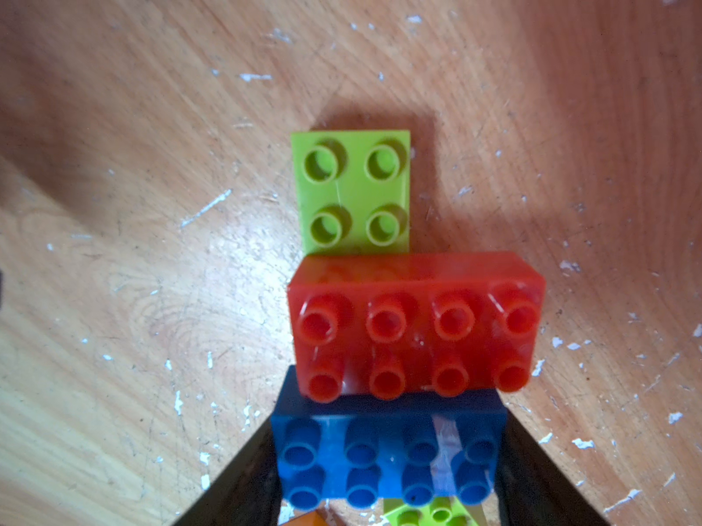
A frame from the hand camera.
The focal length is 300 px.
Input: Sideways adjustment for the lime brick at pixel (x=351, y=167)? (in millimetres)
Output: 11 mm left
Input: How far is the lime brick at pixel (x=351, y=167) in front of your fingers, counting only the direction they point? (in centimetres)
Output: About 1.9 cm
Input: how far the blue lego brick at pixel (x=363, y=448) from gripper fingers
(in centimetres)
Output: About 1.8 cm
